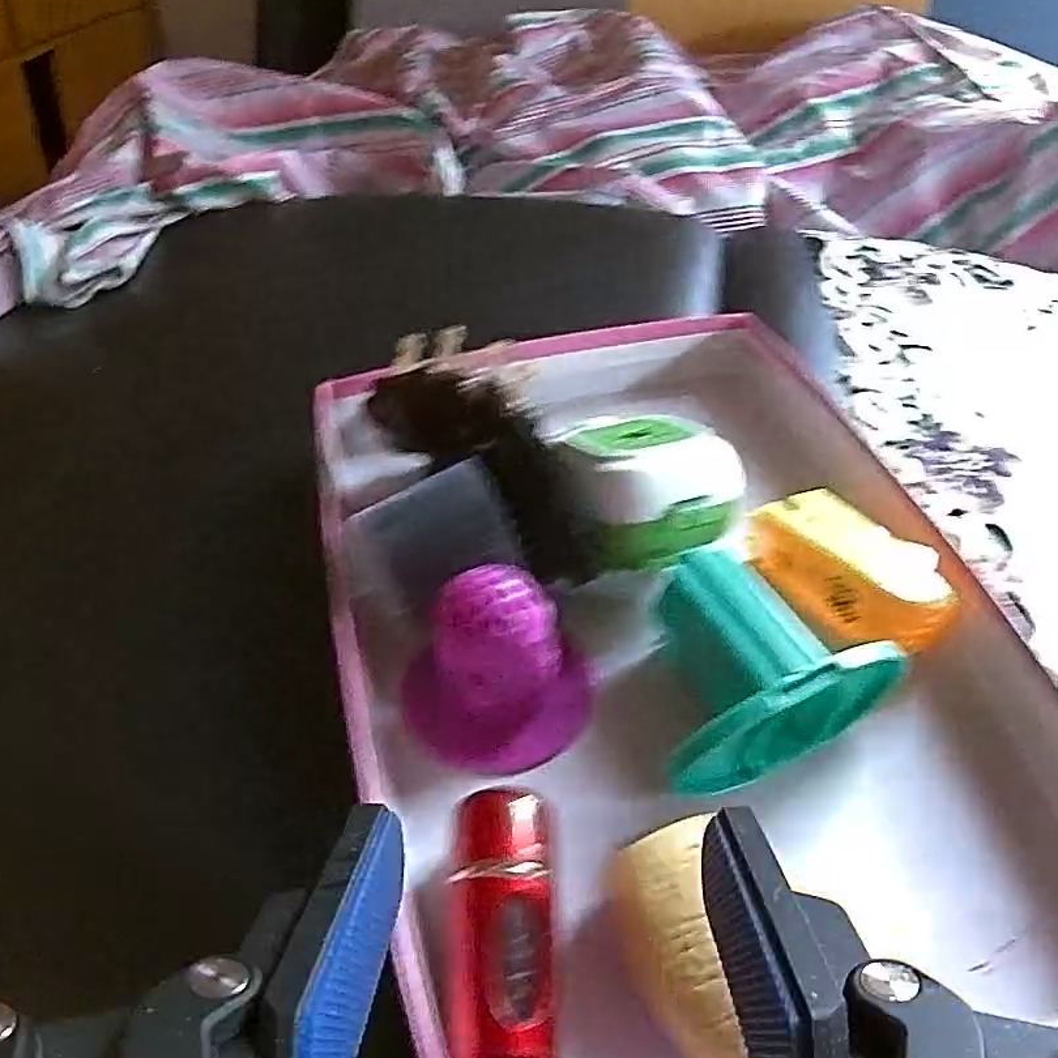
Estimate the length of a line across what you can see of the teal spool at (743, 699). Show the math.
Real size ≈ 5.6 cm
Edge pixels: (691, 794), (793, 611)
Size in the image = √((793 - 691)² + (794 - 611)²) = 210 px
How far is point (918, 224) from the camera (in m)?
0.61
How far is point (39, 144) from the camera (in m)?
0.89
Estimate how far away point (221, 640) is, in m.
0.26
